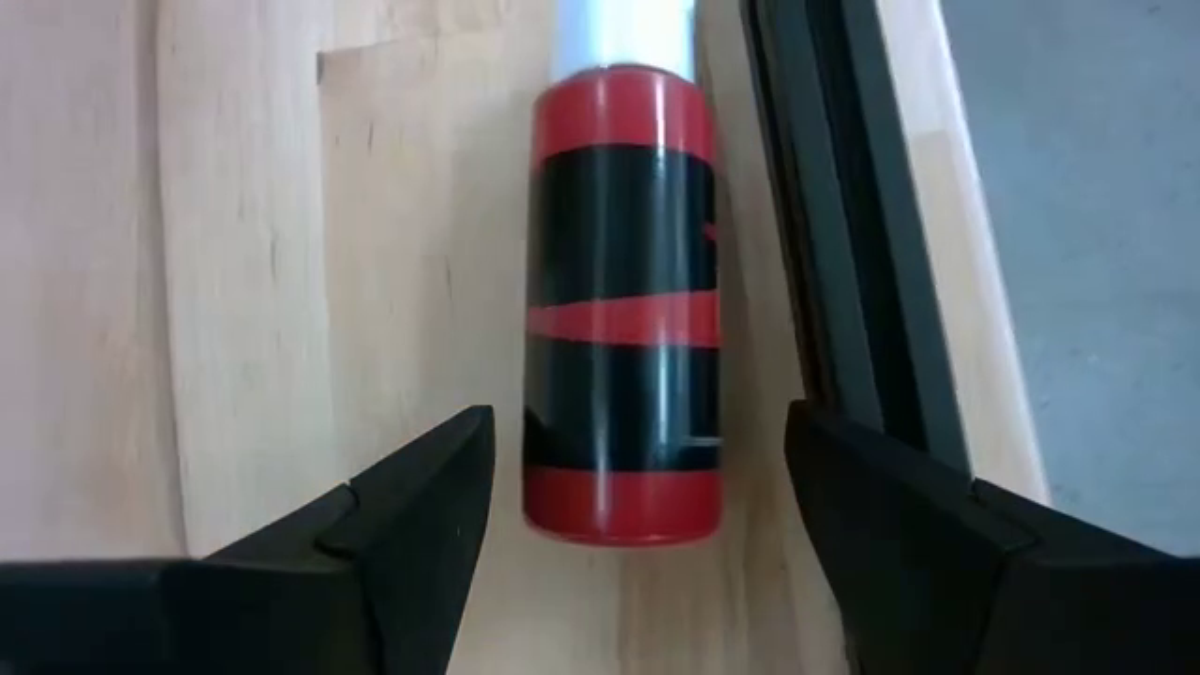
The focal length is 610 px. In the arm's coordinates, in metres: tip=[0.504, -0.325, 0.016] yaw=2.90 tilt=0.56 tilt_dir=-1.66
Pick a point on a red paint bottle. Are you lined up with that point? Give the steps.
Red paint bottle: pixel (623, 321)
Spot straight below the gripper: (654, 441)
Offset right in the picture ~ -0.004 m
Offset up in the picture ~ 0.017 m
Picture right, in the arm's axes = (cos(yaw), sin(yaw)) = (cos(2.90), sin(2.90)) = (-0.971, 0.239)
Picture up, in the arm's axes = (-sin(yaw), cos(yaw)) = (-0.239, -0.971)
Move = offset right * picture right + offset up * picture up = -0.004 * (-0.971, 0.239) + 0.017 * (-0.239, -0.971) = (0.000, -0.017) m
New position = tip + move = (0.504, -0.325) + (0.000, -0.017) = (0.504, -0.342) m
Length of the move = sqrt(0.000**2 + (-0.017)**2) = 0.017 m
Lined up (within 0.02 m)? 0.017 < 0.02, so yes
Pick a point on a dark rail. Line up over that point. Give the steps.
Dark rail: pixel (846, 224)
Spot straight below the gripper: (654, 441)
Offset right in the picture ~ 0.033 m
Offset up in the picture ~ 0.036 m
Picture right, in the arm's axes = (cos(yaw), sin(yaw)) = (cos(2.90), sin(2.90)) = (-0.971, 0.239)
Picture up, in the arm's axes = (-sin(yaw), cos(yaw)) = (-0.239, -0.971)
Move = offset right * picture right + offset up * picture up = 0.033 * (-0.971, 0.239) + 0.036 * (-0.239, -0.971) = (-0.041, -0.027) m
New position = tip + move = (0.504, -0.325) + (-0.041, -0.027) = (0.463, -0.352) m
Length of the move = sqrt((-0.041)**2 + (-0.027)**2) = 0.049 m
Lined up to begin with (within 0.02 m)? 0.049 >= 0.02, so no
